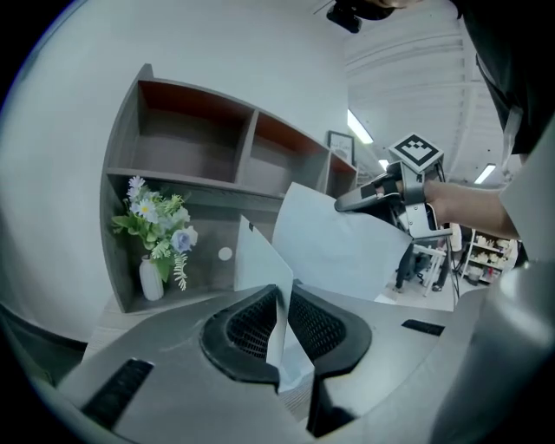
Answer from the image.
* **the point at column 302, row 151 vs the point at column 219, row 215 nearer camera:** point at column 219, row 215
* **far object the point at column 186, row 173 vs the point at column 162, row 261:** point at column 186, row 173
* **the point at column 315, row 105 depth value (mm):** 533
